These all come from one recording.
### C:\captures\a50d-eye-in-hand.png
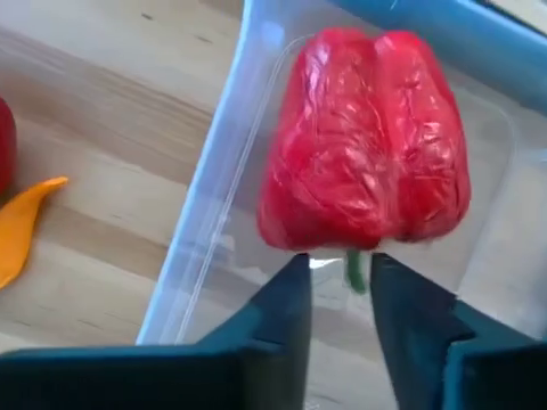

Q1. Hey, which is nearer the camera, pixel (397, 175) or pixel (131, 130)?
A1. pixel (397, 175)

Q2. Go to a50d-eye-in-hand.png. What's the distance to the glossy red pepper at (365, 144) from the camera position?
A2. 9.3 cm

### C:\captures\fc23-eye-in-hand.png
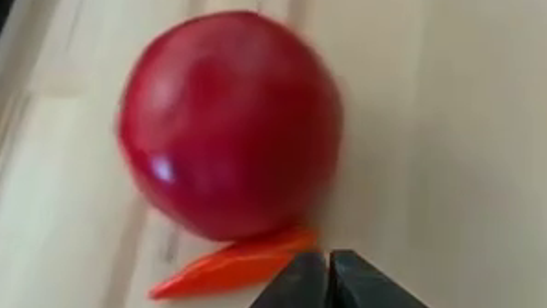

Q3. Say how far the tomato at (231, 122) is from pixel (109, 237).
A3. 7.9 cm

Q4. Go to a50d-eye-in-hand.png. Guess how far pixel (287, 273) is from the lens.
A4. 8.8 cm

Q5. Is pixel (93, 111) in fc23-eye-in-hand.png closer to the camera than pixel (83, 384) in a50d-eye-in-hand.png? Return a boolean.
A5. false

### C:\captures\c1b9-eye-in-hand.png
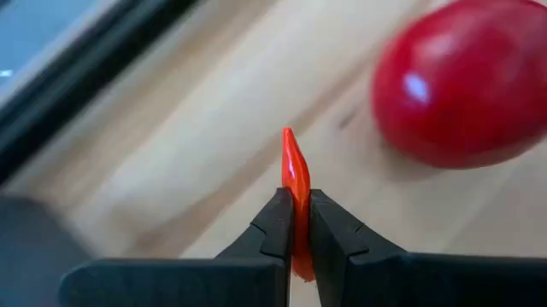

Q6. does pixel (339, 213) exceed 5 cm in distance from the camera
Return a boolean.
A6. true

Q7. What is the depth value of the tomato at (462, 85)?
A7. 8.8 cm

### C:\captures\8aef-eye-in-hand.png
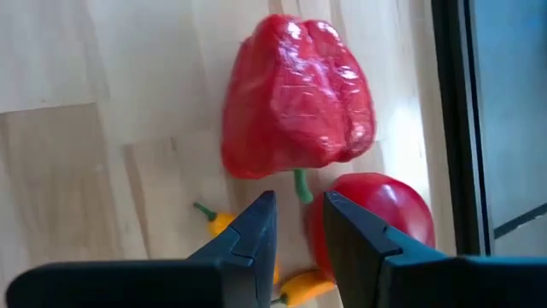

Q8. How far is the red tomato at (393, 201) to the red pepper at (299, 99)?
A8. 7.5 cm

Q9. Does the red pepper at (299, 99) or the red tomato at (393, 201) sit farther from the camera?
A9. the red tomato

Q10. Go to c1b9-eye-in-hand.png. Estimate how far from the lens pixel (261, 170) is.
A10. 13.9 cm

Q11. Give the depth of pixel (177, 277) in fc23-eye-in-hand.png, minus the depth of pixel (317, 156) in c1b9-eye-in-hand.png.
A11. 5.2 cm

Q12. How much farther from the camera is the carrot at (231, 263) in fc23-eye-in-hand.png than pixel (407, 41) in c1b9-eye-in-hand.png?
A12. 8.5 cm

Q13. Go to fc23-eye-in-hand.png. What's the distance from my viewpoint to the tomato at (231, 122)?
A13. 15.7 cm

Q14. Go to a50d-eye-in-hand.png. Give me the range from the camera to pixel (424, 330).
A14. 6.5 cm

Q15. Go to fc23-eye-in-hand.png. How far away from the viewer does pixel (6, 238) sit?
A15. 21.9 cm

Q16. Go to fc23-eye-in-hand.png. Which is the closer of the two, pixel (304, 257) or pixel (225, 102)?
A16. pixel (304, 257)

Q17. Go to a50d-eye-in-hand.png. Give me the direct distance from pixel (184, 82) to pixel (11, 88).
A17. 6.6 cm

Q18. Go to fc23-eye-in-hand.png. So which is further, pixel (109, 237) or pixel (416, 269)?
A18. pixel (109, 237)

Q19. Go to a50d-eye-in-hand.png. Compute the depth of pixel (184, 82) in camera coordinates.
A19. 15.6 cm

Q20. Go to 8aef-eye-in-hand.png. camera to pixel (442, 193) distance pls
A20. 22.8 cm

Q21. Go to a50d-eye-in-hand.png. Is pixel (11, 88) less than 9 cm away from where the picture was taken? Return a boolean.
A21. false

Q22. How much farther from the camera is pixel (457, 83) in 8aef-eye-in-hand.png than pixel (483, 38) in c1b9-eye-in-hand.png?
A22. 13.0 cm

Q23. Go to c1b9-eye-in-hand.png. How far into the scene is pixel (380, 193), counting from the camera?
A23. 13.5 cm

